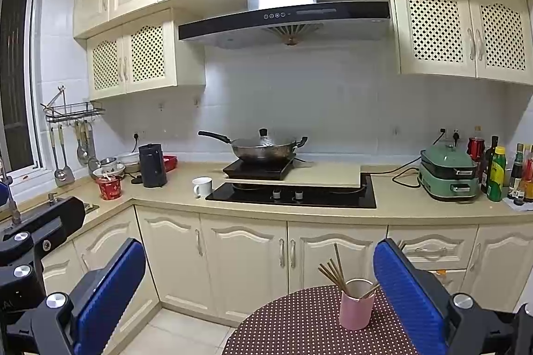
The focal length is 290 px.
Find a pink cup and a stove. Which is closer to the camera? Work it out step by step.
Pink cup: pixel (356, 312), depth ≈ 56.8 cm
Stove: pixel (361, 196), depth ≈ 118.5 cm
Comparison: 56.8 < 118.5
Closer: pink cup
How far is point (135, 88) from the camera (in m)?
1.515
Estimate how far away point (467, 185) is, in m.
0.952
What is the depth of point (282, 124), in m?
1.623
